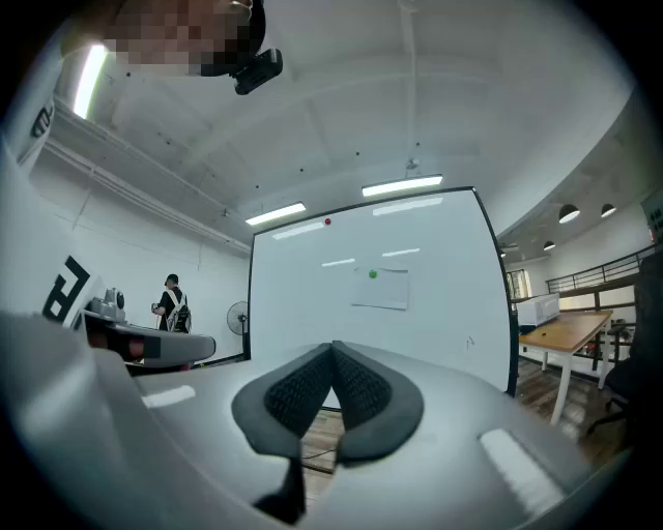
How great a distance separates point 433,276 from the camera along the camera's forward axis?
0.52m

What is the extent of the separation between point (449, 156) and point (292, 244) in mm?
3370

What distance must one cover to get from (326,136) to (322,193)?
1.22 meters

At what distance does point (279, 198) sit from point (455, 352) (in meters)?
3.55

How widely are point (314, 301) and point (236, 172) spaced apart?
2.98 meters

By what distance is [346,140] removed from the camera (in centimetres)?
207.4

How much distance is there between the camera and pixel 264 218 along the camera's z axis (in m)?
2.53

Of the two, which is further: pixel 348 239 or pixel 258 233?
pixel 258 233

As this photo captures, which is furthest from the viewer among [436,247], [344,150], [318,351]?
[344,150]

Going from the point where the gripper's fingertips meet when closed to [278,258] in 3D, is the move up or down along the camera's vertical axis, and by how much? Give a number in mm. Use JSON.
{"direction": "up", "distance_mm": 73}

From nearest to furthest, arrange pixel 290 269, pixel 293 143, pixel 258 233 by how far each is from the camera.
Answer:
pixel 290 269 → pixel 258 233 → pixel 293 143

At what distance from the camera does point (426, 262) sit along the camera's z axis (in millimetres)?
541

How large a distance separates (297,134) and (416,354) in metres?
2.77

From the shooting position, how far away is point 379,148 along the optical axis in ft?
7.28

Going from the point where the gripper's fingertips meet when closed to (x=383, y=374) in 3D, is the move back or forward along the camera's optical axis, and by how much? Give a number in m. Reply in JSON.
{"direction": "back", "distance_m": 0.043}

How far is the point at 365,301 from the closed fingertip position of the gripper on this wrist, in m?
0.50

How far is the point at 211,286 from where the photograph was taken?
2792mm

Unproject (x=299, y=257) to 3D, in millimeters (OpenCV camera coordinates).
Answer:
(-149, -24, 717)

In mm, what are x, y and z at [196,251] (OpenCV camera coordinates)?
(-2697, -225, 2537)

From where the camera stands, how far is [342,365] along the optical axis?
0.09m

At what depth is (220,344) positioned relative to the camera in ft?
8.82

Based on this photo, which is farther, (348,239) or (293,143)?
(293,143)

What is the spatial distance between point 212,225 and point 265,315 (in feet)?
11.08

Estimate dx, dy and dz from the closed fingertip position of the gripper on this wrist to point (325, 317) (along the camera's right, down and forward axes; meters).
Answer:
(-0.018, 0.169, 0.503)

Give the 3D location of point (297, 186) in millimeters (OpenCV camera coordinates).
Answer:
(-682, -1509, 2910)

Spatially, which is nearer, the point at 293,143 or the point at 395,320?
the point at 395,320

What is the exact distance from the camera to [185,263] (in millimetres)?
2303
